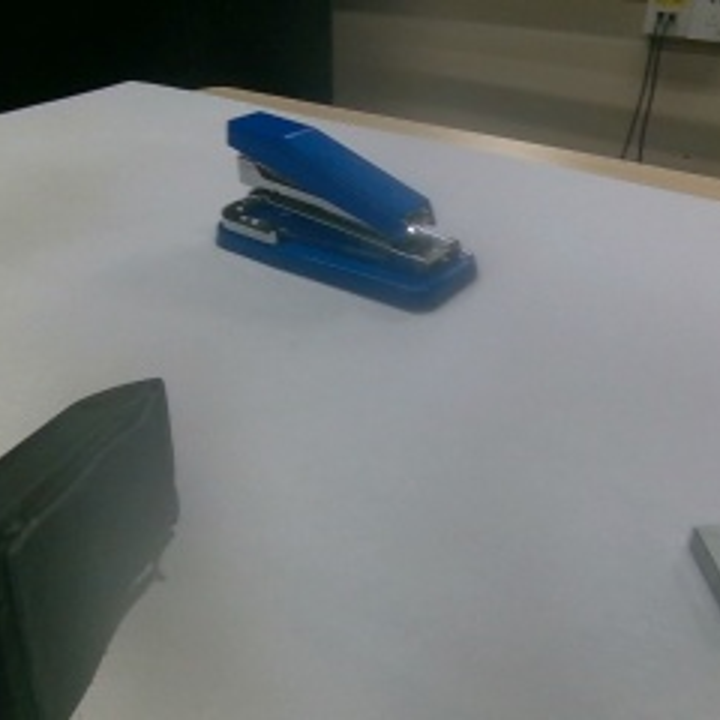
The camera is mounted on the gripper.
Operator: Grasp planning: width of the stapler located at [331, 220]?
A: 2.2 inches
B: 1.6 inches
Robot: A
